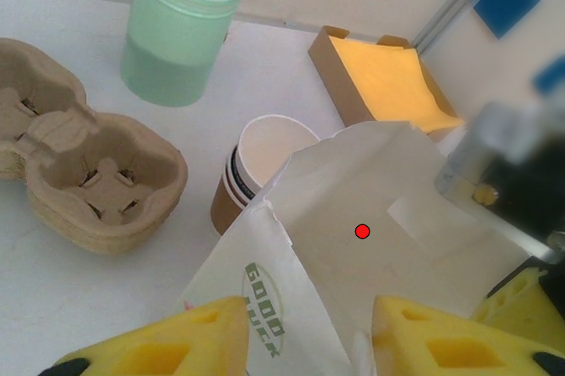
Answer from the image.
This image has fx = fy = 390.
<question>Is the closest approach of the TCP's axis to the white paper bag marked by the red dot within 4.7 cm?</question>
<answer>No.</answer>
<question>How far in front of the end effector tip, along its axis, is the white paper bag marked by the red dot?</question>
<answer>14.9 cm.</answer>
